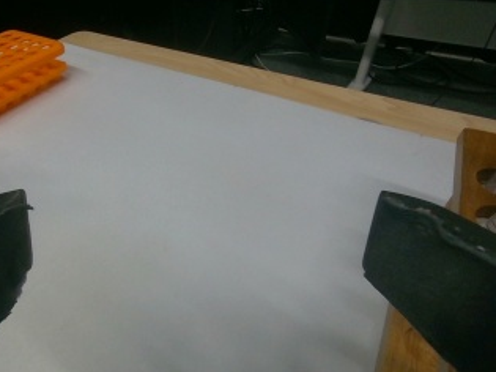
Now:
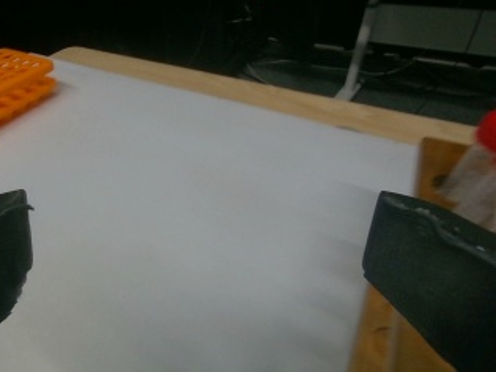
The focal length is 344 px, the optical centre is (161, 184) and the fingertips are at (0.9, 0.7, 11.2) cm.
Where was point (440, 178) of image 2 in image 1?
[487, 172]
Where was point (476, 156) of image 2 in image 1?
out of view
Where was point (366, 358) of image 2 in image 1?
[398, 360]
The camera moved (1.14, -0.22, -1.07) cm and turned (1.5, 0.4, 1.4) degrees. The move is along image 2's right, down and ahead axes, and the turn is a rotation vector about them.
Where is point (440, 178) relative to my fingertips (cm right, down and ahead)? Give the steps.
Match in image 1: (487, 172)
Lens distortion: small
Corrected for the turn = (487, 172) rotated by (-1.5, -0.4, -1.4) degrees = (482, 173)
Disparity in x = 482 - 440 = 42 px
Pixels from centre = 482 - 161 = 321 px
Depth = (focal length * move right - pixels from centre * move ahead) / disparity = (344 * 1.14 - 321 * (-1.07)) / 42 = (392.16 - (-343.47)) / 42 = 735.63 / 42 = 17.5 cm
Right of the camera ≈ 14.4 cm
Down from the camera ≈ -0.3 cm
From the fingertips = (right, down, depth) - fingertips = (14.4, -0.3, 17.5) - (0.9, 0.7, 11.2) = (13.5, -1.0, 6.3) cm
Is that point where the fingertips would close? no
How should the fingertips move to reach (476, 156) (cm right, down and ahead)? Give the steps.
Match in image 1: out of view, so can't triangulate
Depth by eye ≈ 14.9 cm
Right of the camera ≈ 13.8 cm
Down from the camera ≈ -1.2 cm
From the fingertips = (right, down, depth) - fingertips = (13.8, -1.2, 14.9) - (0.9, 0.7, 11.2) = (12.9, -1.9, 3.7) cm
Is that point where the fingertips would close? no
